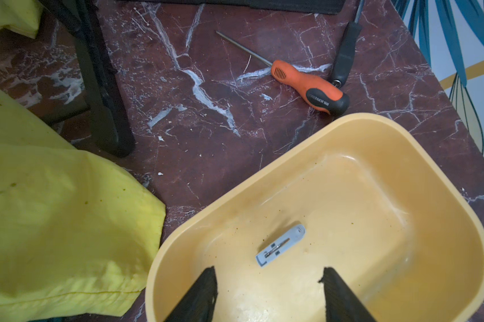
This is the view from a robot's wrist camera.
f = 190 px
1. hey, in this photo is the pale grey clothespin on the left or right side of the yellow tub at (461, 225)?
Left
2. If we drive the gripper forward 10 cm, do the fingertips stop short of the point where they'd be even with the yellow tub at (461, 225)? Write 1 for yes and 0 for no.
0
